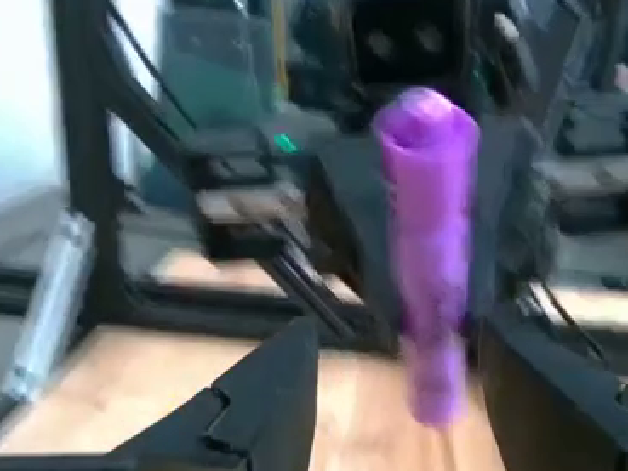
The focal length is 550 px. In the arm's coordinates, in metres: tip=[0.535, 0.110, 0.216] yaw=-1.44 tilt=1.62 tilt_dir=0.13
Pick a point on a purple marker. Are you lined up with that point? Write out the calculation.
Purple marker: pixel (428, 250)
Spot straight below the gripper: below the image
Offset right in the image: about 0.006 m
Offset up in the image: about 0.023 m
Image right, in the arm's axes = (cos(yaw), sin(yaw)) = (cos(-1.44), sin(-1.44)) = (0.130, -0.991)
Image up, in the arm's axes = (-sin(yaw), cos(yaw)) = (0.991, 0.130)
Move = offset right * image right + offset up * image up = 0.006 * (0.130, -0.991) + 0.023 * (0.991, 0.130) = (0.024, -0.003) m
Target = tip + move = (0.535, 0.110) + (0.024, -0.003) = (0.559, 0.107) m
Distance to move = sqrt(0.024^2 + (-0.003)^2) = 0.024 m
Lined up (within 0.02 m)? 0.024 >= 0.02, so no
